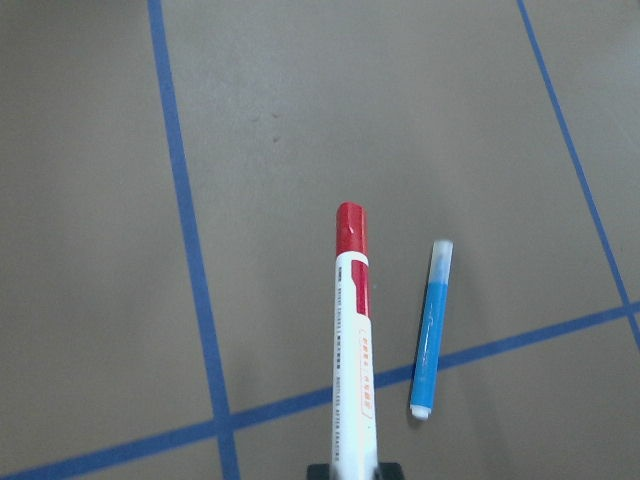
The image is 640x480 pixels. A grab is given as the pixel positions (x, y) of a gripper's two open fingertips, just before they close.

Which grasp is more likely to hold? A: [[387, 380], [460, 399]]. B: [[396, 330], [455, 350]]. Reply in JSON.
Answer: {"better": "B", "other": "off_balance"}

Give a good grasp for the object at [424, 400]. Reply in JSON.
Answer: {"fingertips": [[409, 317], [448, 331]]}

